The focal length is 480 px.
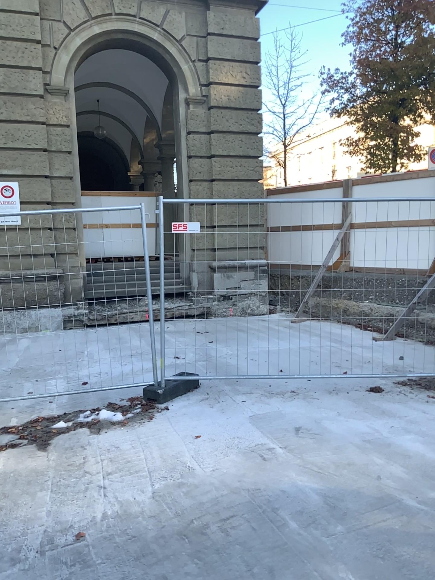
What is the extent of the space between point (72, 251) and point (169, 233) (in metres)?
0.97

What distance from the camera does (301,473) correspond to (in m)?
3.14

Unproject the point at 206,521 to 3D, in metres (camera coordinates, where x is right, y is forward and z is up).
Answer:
(-0.06, 2.66, -1.31)

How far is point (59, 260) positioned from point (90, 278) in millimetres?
352

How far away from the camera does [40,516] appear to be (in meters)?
2.85

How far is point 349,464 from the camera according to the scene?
3.23 metres

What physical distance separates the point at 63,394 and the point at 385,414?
308cm

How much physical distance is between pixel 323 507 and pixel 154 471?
119cm

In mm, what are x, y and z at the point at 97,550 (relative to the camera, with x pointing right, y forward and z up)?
(-611, 2469, -1370)

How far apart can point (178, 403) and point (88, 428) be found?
909mm

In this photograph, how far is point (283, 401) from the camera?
4.60 m

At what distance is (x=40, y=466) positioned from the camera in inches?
138

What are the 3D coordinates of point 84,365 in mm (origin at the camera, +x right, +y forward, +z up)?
(-1360, 4930, -832)

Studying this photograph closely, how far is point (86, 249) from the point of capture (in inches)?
187

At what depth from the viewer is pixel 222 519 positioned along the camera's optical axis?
267cm

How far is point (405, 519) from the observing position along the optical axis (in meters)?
2.61

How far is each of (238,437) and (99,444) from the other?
1101 mm

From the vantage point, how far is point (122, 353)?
16.2 feet
